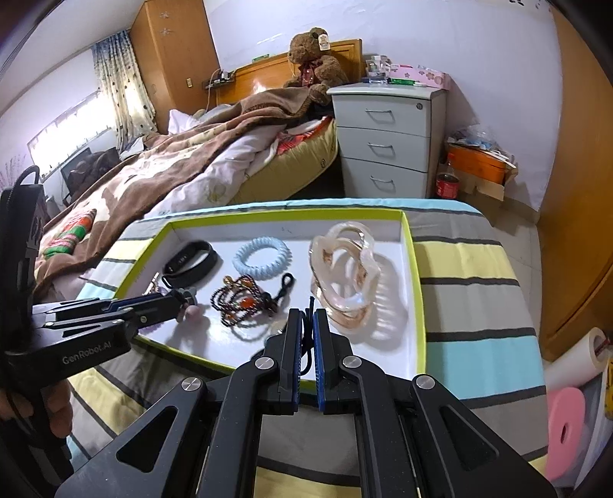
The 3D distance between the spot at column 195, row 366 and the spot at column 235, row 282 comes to eight centimetres.
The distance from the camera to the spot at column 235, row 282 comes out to twenty centimetres.
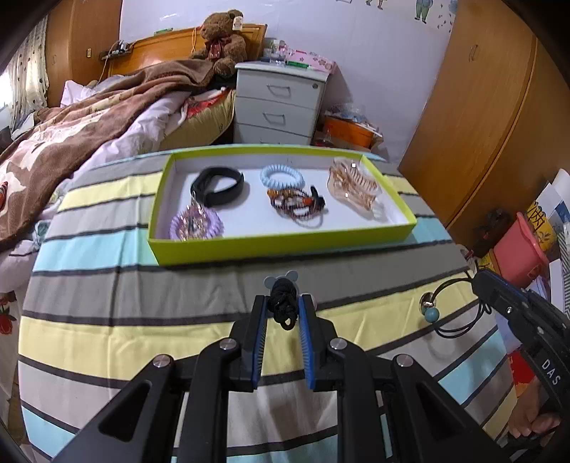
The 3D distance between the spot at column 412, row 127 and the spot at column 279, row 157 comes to one hundred thirty-six centimetres.
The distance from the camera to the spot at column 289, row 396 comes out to thirteen centimetres.
